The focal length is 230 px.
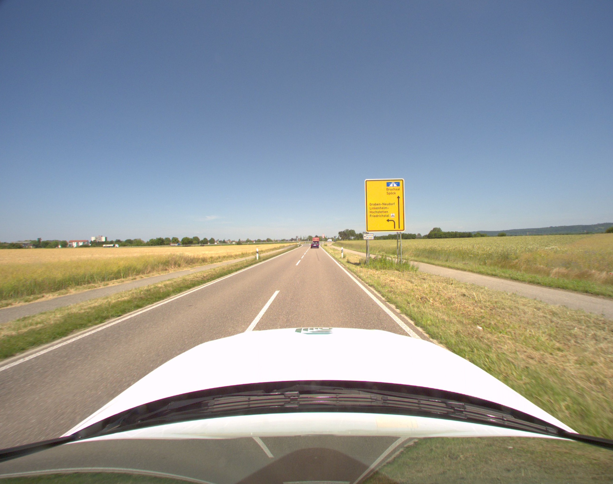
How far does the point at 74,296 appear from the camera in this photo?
8746mm

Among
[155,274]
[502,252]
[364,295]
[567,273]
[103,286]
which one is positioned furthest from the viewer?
[155,274]

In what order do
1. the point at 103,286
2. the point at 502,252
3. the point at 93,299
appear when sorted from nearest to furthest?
1. the point at 93,299
2. the point at 103,286
3. the point at 502,252

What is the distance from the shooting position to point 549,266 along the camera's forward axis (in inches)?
430

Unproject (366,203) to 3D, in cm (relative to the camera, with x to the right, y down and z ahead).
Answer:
(321, -210, 1323)

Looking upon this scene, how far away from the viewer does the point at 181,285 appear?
820 centimetres

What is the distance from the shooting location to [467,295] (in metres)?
6.68

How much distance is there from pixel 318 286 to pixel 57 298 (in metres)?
9.68

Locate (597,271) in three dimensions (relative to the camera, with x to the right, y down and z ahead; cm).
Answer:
(1134, 121, 905)

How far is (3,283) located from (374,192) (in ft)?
53.5

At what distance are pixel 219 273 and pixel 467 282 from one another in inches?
432

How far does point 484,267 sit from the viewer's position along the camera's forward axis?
501 inches

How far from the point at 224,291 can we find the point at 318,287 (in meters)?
3.04

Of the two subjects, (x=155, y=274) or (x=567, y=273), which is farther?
(x=155, y=274)

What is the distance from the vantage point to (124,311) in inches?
212

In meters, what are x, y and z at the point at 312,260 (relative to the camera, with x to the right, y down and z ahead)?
(0.10, 1.59, 18.99)

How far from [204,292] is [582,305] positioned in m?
10.5

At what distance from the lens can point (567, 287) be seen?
8000 mm

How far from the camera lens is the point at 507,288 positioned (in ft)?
26.3

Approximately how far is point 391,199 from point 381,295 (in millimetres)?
8239

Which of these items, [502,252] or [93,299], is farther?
[502,252]

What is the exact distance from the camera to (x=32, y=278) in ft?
30.8

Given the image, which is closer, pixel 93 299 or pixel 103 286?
pixel 93 299
